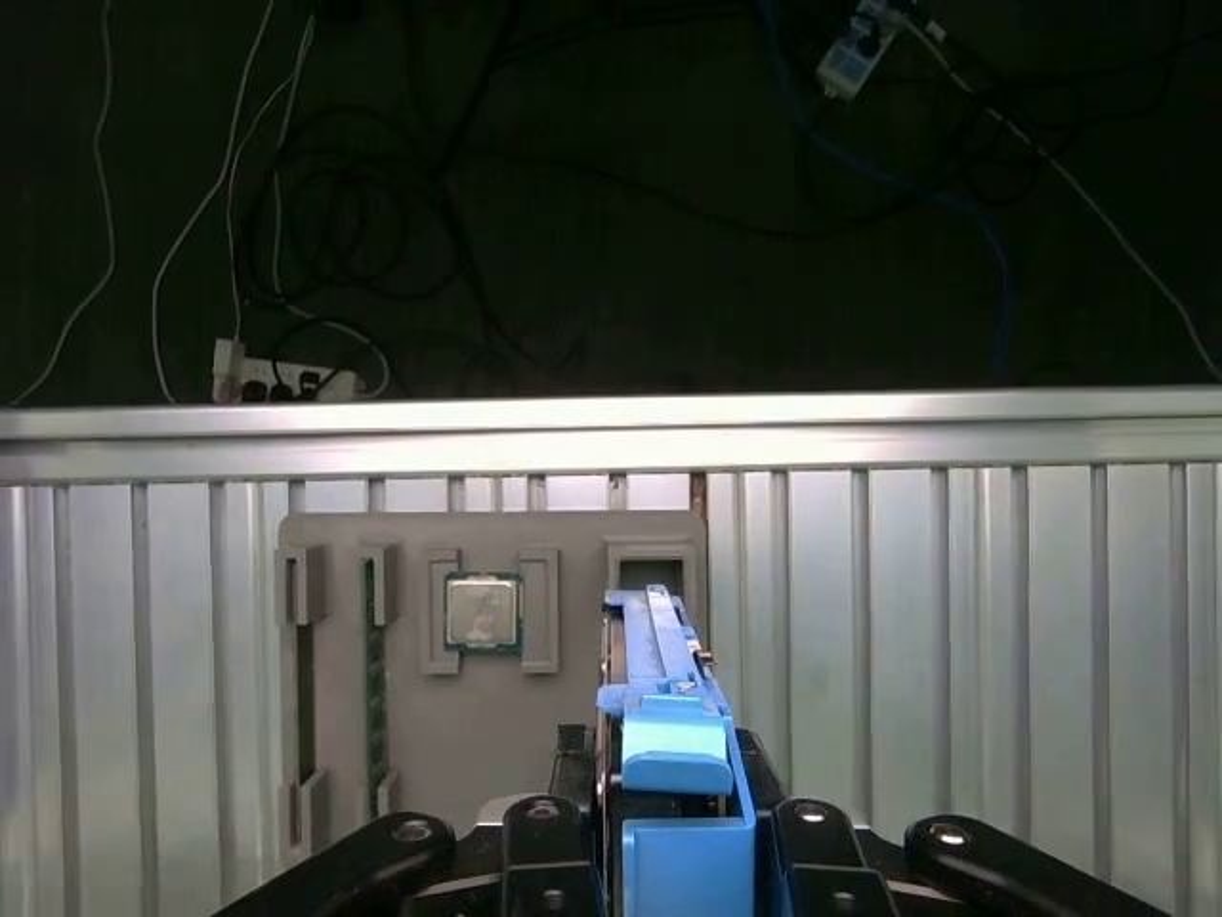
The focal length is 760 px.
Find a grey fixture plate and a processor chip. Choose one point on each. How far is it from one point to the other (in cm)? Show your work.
Grey fixture plate: at (487, 734), depth: about 36.6 cm
Processor chip: at (482, 612), depth: about 35.4 cm
Offset in the image plane: about 6.2 cm
Depth offset = 36.6 - 35.4 = 1.2 cm
Distance = sqrt(offset in the image plane^2 + depth offset^2) = sqrt(6.2^2 + 1.2^2) = 6.3 cm
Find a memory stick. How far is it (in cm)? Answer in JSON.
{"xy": [377, 669], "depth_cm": 35.7}
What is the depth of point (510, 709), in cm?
36.5
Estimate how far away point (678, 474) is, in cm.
37.5
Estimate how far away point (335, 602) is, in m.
0.362
